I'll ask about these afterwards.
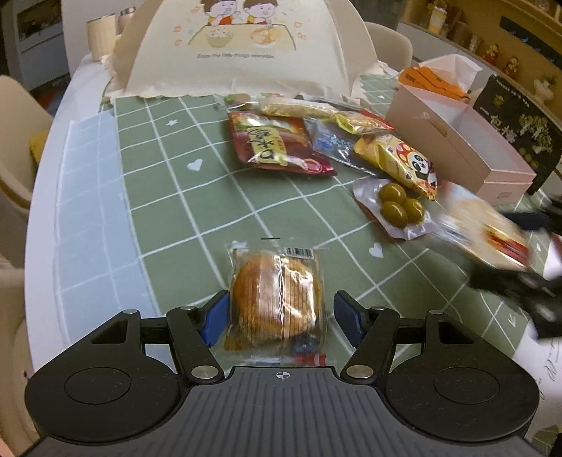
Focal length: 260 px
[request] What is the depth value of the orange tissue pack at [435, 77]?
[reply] 427 mm.
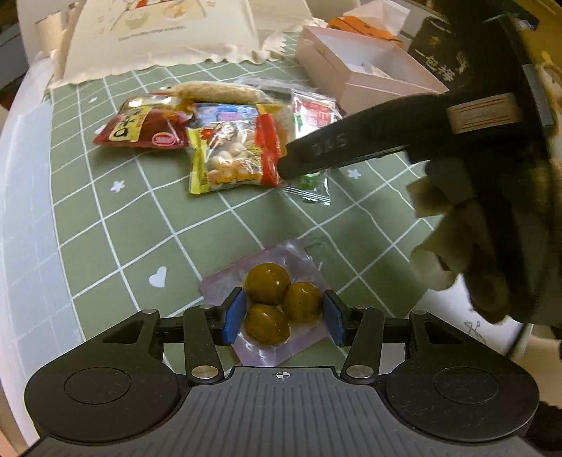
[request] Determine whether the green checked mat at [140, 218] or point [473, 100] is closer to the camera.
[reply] Point [473, 100].
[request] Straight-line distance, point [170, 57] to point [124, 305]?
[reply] 383 mm.
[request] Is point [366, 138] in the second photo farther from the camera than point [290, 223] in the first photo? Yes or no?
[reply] No.
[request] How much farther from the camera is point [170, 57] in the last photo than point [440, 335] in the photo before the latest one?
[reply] 250 mm.
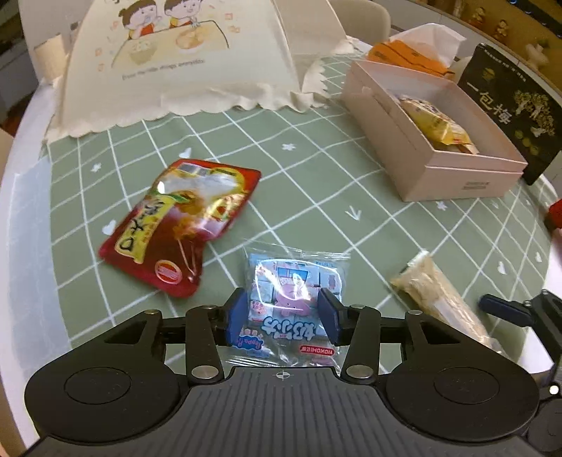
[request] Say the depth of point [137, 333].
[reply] 78 mm.
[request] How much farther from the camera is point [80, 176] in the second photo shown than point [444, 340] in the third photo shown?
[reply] 125 mm.
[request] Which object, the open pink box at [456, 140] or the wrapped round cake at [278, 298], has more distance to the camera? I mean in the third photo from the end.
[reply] The open pink box.
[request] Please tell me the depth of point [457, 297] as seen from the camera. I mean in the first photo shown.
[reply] 188 mm.
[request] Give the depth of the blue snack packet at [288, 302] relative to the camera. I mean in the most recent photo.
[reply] 162 mm.
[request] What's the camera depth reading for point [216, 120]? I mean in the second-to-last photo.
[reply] 232 mm.
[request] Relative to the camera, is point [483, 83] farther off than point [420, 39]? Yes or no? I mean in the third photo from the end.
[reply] No.
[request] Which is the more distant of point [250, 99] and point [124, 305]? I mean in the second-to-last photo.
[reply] Point [250, 99].
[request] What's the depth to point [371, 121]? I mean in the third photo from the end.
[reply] 272 mm.
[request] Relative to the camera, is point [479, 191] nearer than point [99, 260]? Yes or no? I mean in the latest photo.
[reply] No.
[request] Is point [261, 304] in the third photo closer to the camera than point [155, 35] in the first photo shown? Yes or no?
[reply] Yes.
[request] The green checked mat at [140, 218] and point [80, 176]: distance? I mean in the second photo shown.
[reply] 96 mm.
